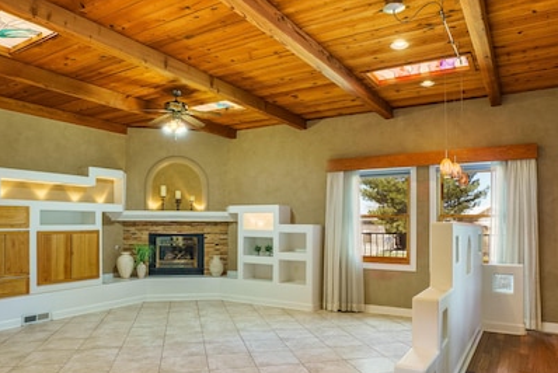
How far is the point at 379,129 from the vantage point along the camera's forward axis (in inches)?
253

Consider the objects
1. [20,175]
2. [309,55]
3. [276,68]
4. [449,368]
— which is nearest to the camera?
[449,368]

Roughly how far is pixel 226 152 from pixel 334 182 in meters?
2.28

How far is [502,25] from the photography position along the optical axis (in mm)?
3789

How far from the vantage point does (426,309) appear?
265cm

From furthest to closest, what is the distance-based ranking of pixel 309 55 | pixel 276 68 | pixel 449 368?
pixel 276 68 → pixel 309 55 → pixel 449 368

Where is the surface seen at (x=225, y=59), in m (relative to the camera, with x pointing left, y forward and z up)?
(0.56, 4.64, 1.32)

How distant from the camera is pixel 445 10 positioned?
3.53 meters

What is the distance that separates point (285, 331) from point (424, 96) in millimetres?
3543

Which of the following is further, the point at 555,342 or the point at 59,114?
the point at 59,114

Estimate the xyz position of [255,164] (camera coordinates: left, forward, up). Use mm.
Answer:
(398, 7548, 360)

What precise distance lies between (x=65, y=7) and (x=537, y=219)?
5440 millimetres

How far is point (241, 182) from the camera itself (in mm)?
7698

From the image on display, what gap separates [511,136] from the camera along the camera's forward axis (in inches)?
215

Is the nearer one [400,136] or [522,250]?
[522,250]

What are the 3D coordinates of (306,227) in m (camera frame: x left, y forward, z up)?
(-0.43, 6.57, -0.65)

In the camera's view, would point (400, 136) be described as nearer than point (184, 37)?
No

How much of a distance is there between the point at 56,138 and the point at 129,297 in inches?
105

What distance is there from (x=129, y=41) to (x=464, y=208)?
14.9 feet

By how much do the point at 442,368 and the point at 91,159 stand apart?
20.0 feet

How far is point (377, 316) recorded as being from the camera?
596cm

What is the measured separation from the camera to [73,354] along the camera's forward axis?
4.20 meters

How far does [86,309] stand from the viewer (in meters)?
6.13
